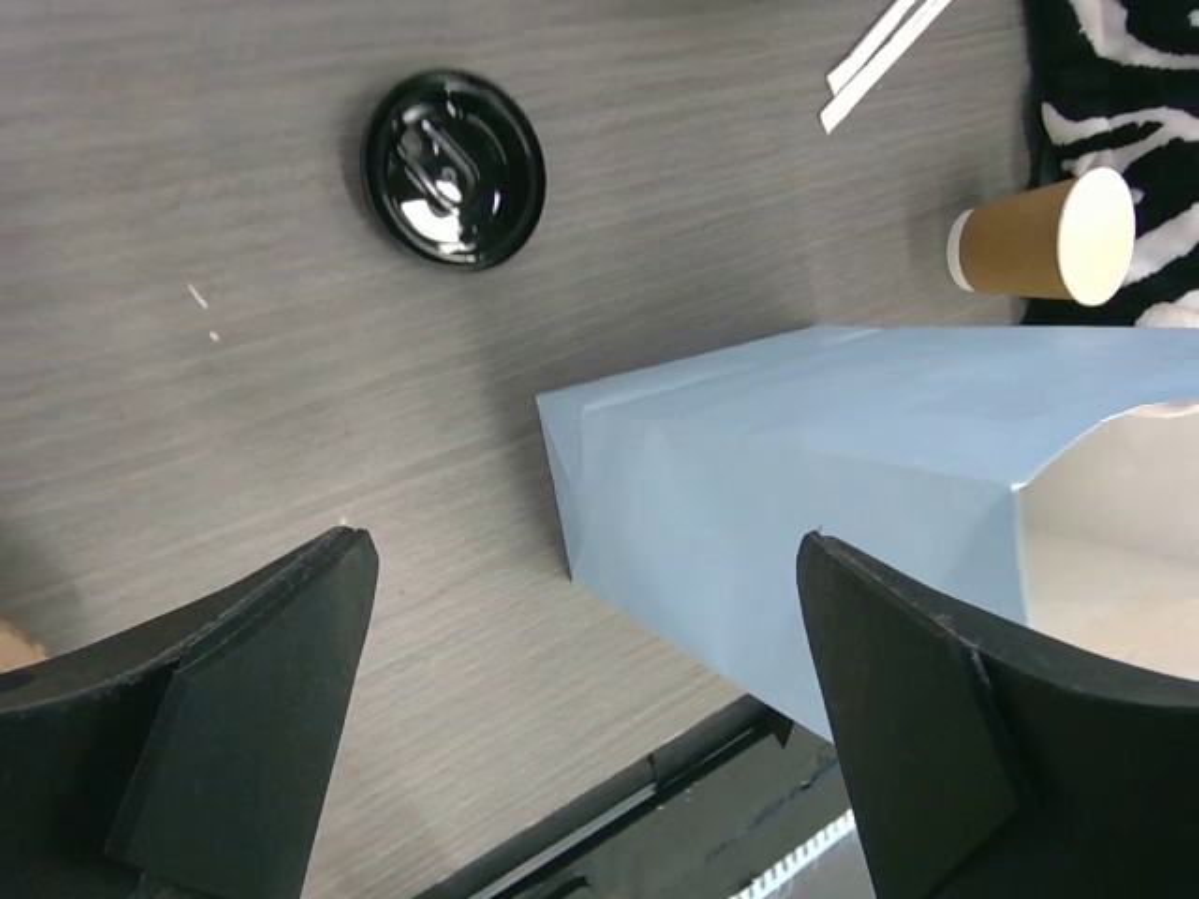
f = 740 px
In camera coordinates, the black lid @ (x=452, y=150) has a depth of 349 millimeters.
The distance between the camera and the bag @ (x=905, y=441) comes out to 210 millimeters.
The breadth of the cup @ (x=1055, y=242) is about 72 millimeters.
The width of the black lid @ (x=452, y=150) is 87 millimeters.
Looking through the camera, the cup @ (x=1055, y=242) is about 466 millimeters away.
